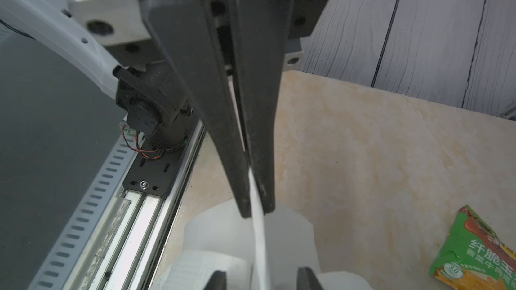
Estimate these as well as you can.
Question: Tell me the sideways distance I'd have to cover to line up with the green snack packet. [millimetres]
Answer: right 301 mm

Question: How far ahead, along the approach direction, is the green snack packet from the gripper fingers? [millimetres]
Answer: roughly 136 mm

